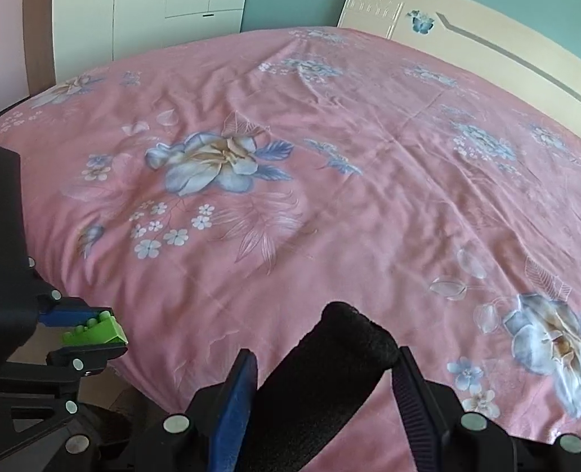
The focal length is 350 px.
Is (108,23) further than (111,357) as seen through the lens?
Yes

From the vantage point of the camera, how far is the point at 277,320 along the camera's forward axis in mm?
341

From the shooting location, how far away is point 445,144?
78.3 cm

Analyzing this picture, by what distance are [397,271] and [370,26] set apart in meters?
2.086

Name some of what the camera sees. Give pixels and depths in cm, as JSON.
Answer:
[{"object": "black foam cylinder", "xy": [322, 401], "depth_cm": 10.1}]

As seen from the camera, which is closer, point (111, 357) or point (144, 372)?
point (111, 357)

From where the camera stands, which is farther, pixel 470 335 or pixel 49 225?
pixel 49 225

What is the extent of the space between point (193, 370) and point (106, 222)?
0.233 m

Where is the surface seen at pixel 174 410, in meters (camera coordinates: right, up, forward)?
(-0.146, -0.206, 0.365)

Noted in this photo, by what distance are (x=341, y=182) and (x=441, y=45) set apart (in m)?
1.817

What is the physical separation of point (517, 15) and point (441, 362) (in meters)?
2.167

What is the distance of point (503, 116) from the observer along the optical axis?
1226 millimetres

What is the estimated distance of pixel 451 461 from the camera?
0.055 metres

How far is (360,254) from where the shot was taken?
0.438 meters

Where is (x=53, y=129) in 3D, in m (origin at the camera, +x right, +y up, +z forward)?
(-0.501, 0.237, 0.577)

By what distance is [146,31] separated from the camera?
1.792m

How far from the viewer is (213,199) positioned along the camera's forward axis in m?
0.461

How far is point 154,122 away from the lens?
0.623m
